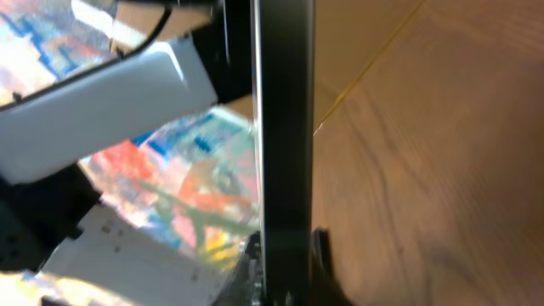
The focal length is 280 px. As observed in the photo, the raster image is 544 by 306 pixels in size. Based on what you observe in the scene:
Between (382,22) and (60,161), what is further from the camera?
(382,22)

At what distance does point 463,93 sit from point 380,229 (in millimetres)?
223

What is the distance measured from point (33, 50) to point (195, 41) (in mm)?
847

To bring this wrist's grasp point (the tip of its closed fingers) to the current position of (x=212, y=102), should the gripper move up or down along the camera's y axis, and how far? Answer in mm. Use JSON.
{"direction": "up", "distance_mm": 71}

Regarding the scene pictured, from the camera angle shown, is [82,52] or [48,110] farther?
[82,52]

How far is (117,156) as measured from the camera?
0.918 metres

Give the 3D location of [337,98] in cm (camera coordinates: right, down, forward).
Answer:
(18.7, -14.6, 75.4)

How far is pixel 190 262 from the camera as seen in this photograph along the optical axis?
1.023 ft

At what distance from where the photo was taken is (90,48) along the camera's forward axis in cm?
73.1

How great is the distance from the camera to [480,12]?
0.421 meters

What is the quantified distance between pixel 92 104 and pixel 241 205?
2.754 ft

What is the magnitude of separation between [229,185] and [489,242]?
0.776 meters

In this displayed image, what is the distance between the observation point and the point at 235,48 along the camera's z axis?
0.604ft

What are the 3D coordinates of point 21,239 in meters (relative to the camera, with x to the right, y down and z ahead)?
(-0.195, 0.069, 0.215)

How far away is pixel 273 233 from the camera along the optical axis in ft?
0.188

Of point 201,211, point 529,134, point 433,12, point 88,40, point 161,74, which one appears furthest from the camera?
point 201,211

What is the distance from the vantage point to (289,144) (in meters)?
0.053

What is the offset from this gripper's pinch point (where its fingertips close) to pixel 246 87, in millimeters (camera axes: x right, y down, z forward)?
(-16, -80, 103)

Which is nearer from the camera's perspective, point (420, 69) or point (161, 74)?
point (161, 74)

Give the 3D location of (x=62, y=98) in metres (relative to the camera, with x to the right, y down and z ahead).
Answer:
(-0.145, -0.038, 0.192)

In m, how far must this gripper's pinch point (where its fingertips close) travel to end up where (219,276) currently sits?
0.262

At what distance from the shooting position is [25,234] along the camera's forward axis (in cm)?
21.5

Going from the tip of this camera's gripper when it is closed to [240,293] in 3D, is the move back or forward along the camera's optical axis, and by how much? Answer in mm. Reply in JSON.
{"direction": "back", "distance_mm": 37}

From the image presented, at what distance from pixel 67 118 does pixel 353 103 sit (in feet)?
1.964

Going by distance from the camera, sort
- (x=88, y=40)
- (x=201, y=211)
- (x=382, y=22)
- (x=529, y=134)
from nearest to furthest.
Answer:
(x=529, y=134)
(x=382, y=22)
(x=88, y=40)
(x=201, y=211)

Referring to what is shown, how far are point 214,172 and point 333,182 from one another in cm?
47.4

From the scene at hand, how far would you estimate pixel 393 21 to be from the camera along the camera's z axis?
63.9 cm
